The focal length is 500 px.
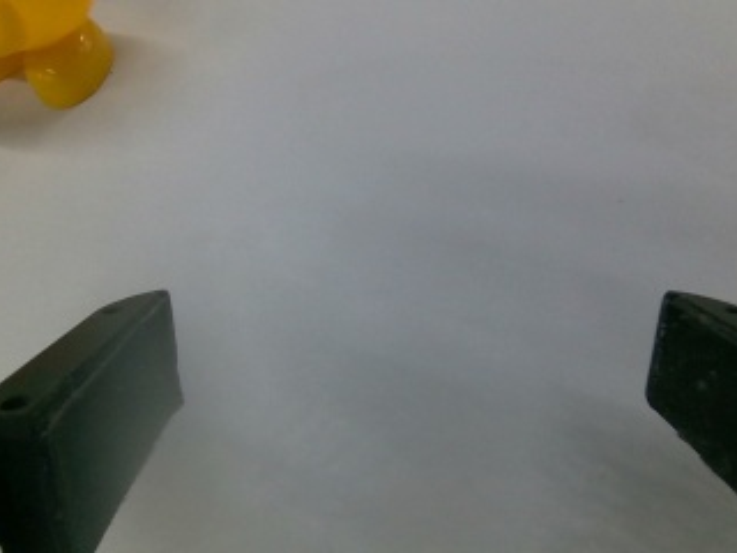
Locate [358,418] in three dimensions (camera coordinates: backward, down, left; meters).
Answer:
(-0.124, 0.035, 0.003)

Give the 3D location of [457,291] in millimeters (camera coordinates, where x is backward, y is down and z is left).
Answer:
(-139, 4, -25)

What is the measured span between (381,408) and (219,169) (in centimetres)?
10.5

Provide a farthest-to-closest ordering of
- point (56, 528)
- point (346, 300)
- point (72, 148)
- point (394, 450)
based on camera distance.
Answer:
point (72, 148) → point (346, 300) → point (394, 450) → point (56, 528)

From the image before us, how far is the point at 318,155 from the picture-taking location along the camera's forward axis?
174mm

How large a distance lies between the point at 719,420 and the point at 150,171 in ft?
0.595

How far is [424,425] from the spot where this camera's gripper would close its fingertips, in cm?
3.1

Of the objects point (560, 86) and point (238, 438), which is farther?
point (560, 86)

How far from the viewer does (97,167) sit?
0.189 metres

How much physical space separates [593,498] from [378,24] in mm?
190

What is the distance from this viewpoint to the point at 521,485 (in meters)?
0.111

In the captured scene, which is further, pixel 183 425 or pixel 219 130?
pixel 219 130

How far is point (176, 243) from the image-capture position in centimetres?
16.3

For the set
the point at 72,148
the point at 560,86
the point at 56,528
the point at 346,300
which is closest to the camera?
the point at 56,528

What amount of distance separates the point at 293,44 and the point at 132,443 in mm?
182

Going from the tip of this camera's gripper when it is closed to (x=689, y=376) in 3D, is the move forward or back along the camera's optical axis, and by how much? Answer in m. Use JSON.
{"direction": "back", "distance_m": 0.030}

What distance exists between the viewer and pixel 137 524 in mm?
119

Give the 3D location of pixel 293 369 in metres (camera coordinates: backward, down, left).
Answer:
(-0.134, 0.025, 0.020)

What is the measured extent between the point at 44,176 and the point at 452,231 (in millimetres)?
157

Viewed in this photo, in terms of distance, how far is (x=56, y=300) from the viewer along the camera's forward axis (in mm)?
158

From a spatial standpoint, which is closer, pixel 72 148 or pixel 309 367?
pixel 309 367

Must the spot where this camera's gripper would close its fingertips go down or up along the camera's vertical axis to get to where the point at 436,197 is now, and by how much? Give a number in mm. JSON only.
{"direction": "up", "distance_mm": 31}

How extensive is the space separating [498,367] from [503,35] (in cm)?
13.6

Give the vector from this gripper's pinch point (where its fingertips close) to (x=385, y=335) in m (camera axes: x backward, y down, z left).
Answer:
(-0.023, 0.009, 0.003)

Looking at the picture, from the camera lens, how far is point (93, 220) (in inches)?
6.87

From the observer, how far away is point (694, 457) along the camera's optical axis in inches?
4.30

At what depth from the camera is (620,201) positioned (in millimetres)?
146
